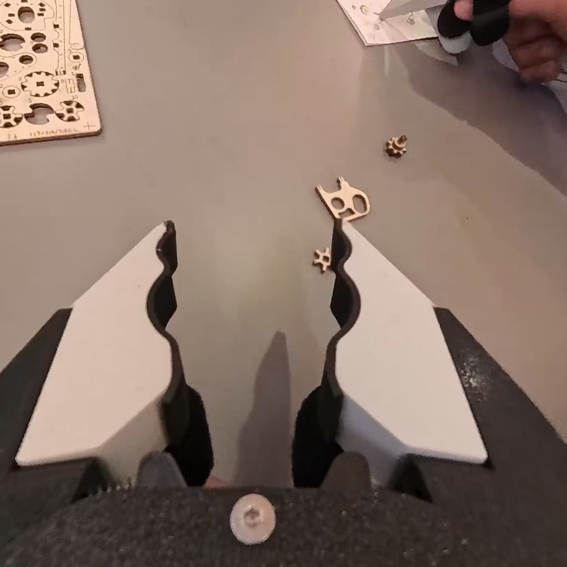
Operator: Estimate the depth separation of pixel (566, 180) relative to pixel (117, 487). [cm] Round it. Say it as you would aloud.
Robot: twenty-four centimetres
Operator: How far into the scene is pixel (60, 453), counting from the camera, in cm? Round it. Say it as you would aloud.
Robot: six centimetres
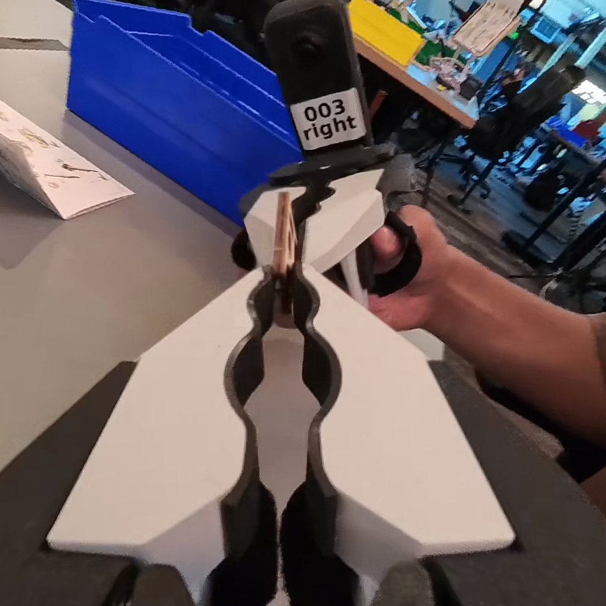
Operator: Estimate the depth separation of pixel (497, 110) relative to pixel (200, 485). [cm] Round it. Say it as you would aloud.
Robot: three hundred seventy-three centimetres
Operator: How far into the scene is pixel (0, 293), counting from the camera, in cm? Round it. Say it as you would aloud.
Robot: twenty-eight centimetres
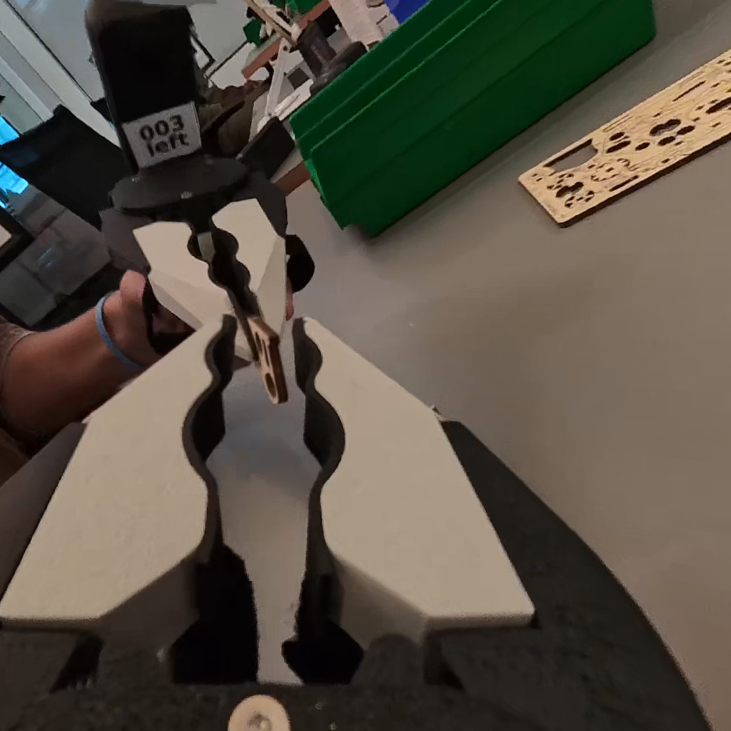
Operator: Estimate the depth separation of pixel (63, 311) relative to pixel (519, 28). [cm] Round it. Say it as you would aloud.
Robot: three hundred forty-seven centimetres
Operator: How far into the scene is pixel (535, 634), counting from the camera, in cm? Round it. Say it as you would aloud.
Robot: seven centimetres
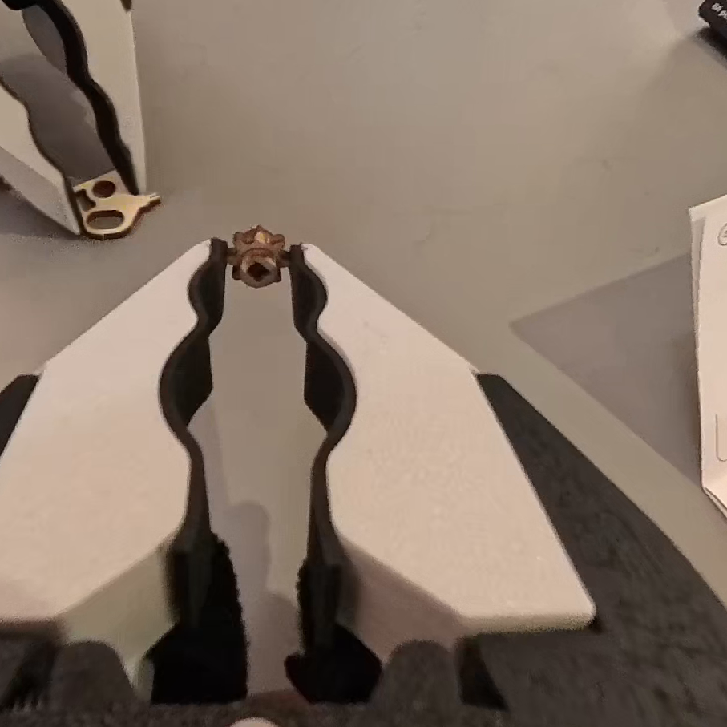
Operator: Estimate the depth separation of pixel (270, 106) relative to pixel (149, 229). [cm] Round it. Say it as you would aloud.
Robot: four centimetres
Operator: How far into the scene is pixel (659, 706), counting from the camera, in cm? Round it. Say it as you would aloud.
Robot: six centimetres
